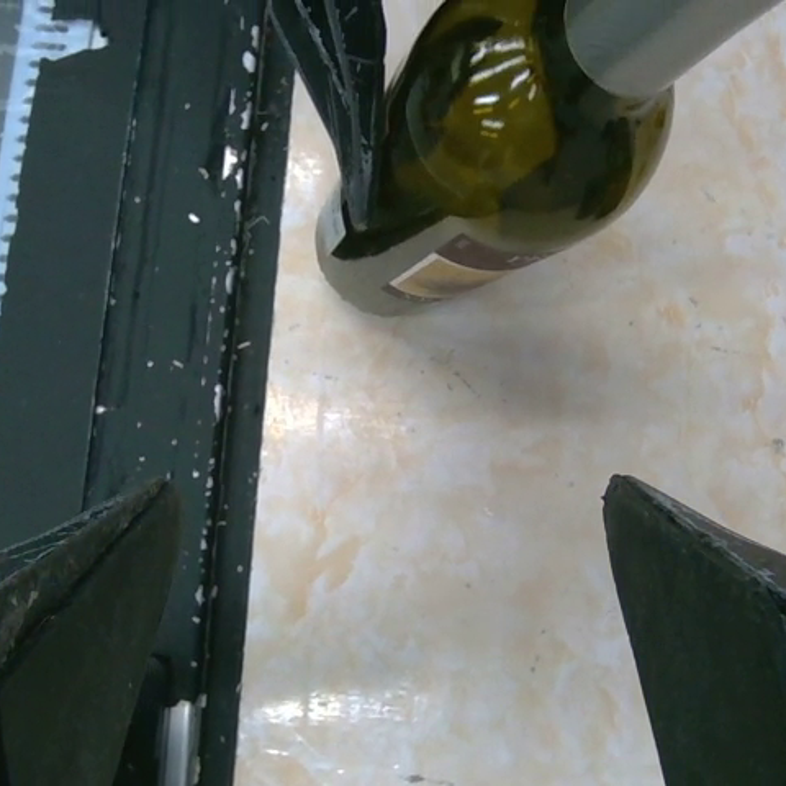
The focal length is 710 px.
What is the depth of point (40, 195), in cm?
36.4
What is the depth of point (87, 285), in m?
0.36
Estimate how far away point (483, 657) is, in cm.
34.2
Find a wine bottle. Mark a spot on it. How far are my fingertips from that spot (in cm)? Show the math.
Where the fingertips would meet: pixel (392, 495), depth ≈ 14.9 cm
Wine bottle: pixel (529, 97), depth ≈ 16.0 cm
Ahead = object depth − fingertip depth = 16.0 − 14.9 = 1.1 cm
Right of the fingertips ≈ 3.1 cm
Down from the fingertips ≈ -8.9 cm
Distance = √(ahead² + right² + down²) = √(1.1² + 3.1² + (-8.9)²) = 9.5 cm
